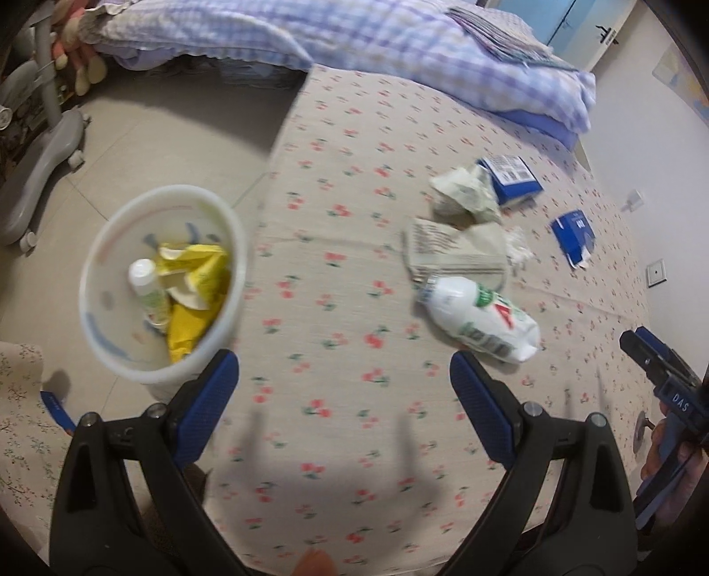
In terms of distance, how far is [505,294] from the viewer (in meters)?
0.206

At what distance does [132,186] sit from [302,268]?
673 millimetres

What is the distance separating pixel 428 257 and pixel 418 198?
0.070 m

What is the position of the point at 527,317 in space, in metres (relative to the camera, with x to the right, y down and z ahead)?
(0.150, 0.031, 0.185)

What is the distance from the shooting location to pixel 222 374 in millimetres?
91

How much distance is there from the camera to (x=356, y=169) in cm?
24.7

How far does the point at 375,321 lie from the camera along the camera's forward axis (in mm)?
196

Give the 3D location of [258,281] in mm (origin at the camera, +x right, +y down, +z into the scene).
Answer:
(-65, 1, 200)

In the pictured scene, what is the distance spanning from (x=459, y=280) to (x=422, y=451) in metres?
0.129

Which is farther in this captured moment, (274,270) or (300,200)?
(300,200)

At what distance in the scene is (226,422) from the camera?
0.161 metres

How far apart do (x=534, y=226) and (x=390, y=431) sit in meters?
0.278

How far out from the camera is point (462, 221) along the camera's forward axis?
24.8 centimetres

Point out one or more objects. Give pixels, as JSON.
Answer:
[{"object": "white round bin", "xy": [111, 355]}]

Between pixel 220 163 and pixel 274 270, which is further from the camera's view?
pixel 220 163

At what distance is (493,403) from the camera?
7.2cm

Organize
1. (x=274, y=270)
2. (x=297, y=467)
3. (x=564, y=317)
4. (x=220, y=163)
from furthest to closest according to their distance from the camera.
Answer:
(x=220, y=163) → (x=564, y=317) → (x=274, y=270) → (x=297, y=467)

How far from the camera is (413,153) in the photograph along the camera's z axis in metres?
0.267
